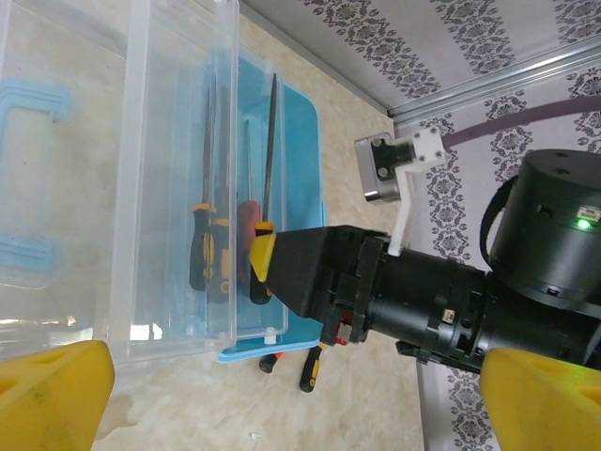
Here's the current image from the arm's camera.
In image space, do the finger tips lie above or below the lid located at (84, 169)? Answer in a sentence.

The finger tips appear below the lid located at (84, 169) in the picture.

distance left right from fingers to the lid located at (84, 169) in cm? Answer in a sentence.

Laterally, the lid located at (84, 169) lies away from the gripper tips by 16 cm to the left.

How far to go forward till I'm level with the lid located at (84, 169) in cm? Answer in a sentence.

Along the gripper's pointing direction, the lid located at (84, 169) lies ahead of the fingertips by 20 cm.

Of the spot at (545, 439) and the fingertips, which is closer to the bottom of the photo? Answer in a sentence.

The spot at (545, 439) is nearer the bottom of the photo than the fingertips.

